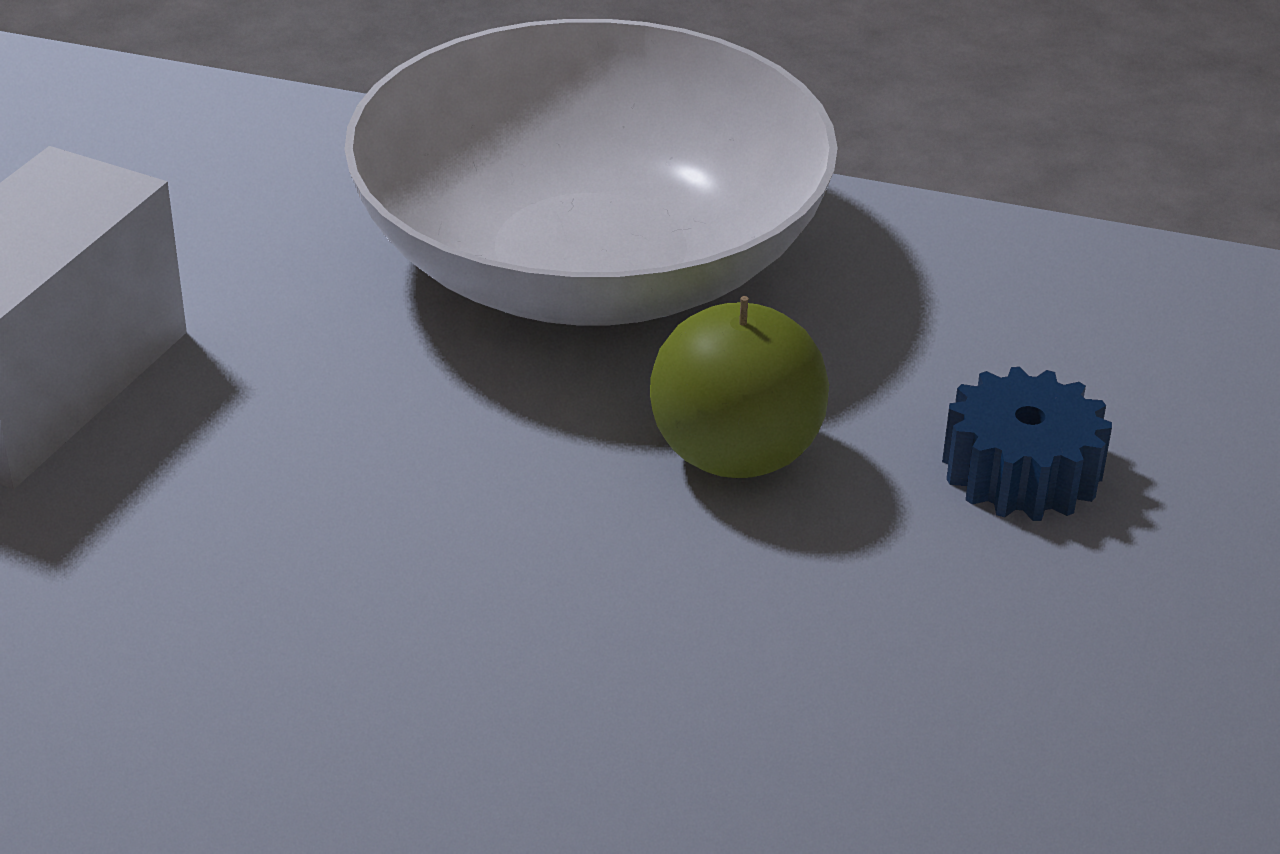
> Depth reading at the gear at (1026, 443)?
77.2 cm
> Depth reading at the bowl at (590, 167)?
93.3 cm
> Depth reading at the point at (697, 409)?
75.9 cm
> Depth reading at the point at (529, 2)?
233.7 cm
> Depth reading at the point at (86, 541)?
76.0 cm
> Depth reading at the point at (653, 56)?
93.5 cm
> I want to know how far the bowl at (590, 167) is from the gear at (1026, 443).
24.4 cm
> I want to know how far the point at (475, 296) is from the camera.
82.3 cm
